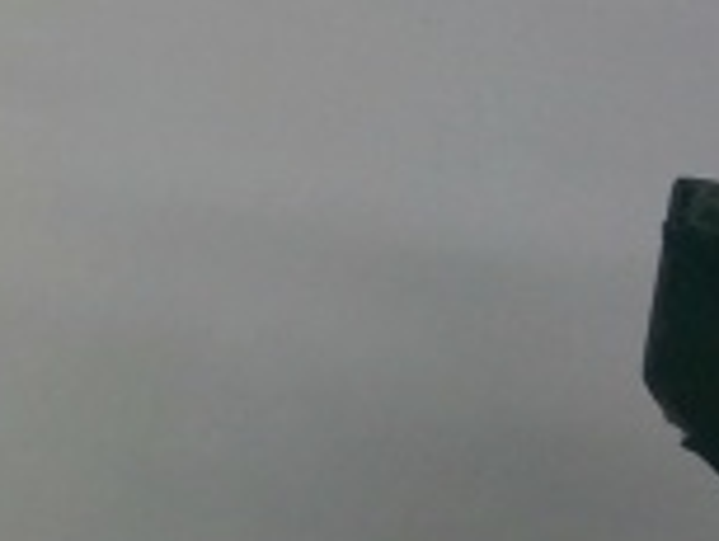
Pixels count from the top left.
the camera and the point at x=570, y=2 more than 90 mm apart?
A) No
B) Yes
B
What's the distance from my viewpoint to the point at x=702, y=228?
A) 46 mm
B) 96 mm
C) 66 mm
B
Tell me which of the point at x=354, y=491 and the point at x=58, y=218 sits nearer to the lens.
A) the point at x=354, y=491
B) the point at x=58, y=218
A
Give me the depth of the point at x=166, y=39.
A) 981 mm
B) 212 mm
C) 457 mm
B
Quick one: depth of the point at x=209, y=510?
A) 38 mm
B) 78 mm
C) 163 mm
C
